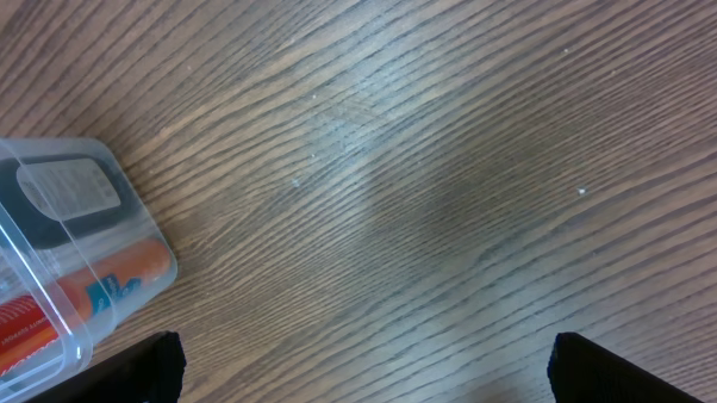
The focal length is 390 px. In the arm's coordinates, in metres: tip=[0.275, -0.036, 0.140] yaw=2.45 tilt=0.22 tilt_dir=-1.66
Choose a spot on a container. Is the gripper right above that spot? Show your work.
Container: pixel (80, 261)
Going straight down, the gripper lands at: (392, 209)
Offset right in the image ≈ -0.155 m
Offset up in the image ≈ -0.015 m
Image right, in the arm's axes = (cos(yaw), sin(yaw)) = (cos(2.45), sin(2.45)) = (-0.770, 0.638)
Image up, in the arm's axes = (-sin(yaw), cos(yaw)) = (-0.638, -0.770)
Move = offset right · image right + offset up · image up = -0.155 · (-0.770, 0.638) + (-0.015) · (-0.638, -0.770) = (0.129, -0.087) m
New position = tip + move = (0.275, -0.036) + (0.129, -0.087) = (0.404, -0.123) m
Length of the move = √(0.129² + (-0.087)²) = 0.156 m
Lined up (within 0.02 m)? 0.156 ≥ 0.02, so no
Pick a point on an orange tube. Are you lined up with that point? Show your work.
Orange tube: pixel (19, 332)
Going straight down, the gripper lands at: (392, 209)
Offset right in the image ≈ -0.154 m
Offset up in the image ≈ -0.034 m
Image right, in the arm's axes = (cos(yaw), sin(yaw)) = (cos(2.45), sin(2.45)) = (-0.770, 0.638)
Image up, in the arm's axes = (-sin(yaw), cos(yaw)) = (-0.638, -0.770)
Move = offset right · image right + offset up · image up = -0.154 · (-0.770, 0.638) + (-0.034) · (-0.638, -0.770) = (0.140, -0.072) m
New position = tip + move = (0.275, -0.036) + (0.140, -0.072) = (0.415, -0.108) m
Length of the move = √(0.140² + (-0.072)²) = 0.157 m
Lined up (within 0.02 m)? 0.157 ≥ 0.02, so no
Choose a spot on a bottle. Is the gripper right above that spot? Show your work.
Bottle: pixel (67, 190)
Going straight down, the gripper lands at: (392, 209)
Offset right in the image ≈ -0.177 m
Offset up in the image ≈ 0.017 m
Image right, in the arm's axes = (cos(yaw), sin(yaw)) = (cos(2.45), sin(2.45)) = (-0.770, 0.638)
Image up, in the arm's axes = (-sin(yaw), cos(yaw)) = (-0.638, -0.770)
Move = offset right · image right + offset up · image up = -0.177 · (-0.770, 0.638) + 0.017 · (-0.638, -0.770) = (0.125, -0.126) m
New position = tip + move = (0.275, -0.036) + (0.125, -0.126) = (0.400, -0.162) m
Length of the move = √(0.125² + (-0.126)²) = 0.177 m
Lined up (within 0.02 m)? 0.177 ≥ 0.02, so no
